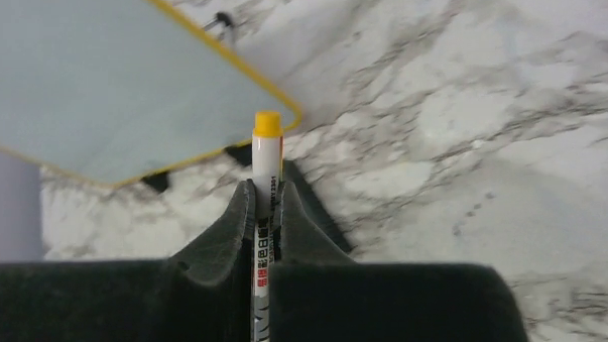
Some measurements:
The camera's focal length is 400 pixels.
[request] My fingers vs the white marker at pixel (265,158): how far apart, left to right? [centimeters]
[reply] left 0.2 cm
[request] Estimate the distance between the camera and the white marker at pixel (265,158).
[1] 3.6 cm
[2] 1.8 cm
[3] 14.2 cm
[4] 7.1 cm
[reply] 3
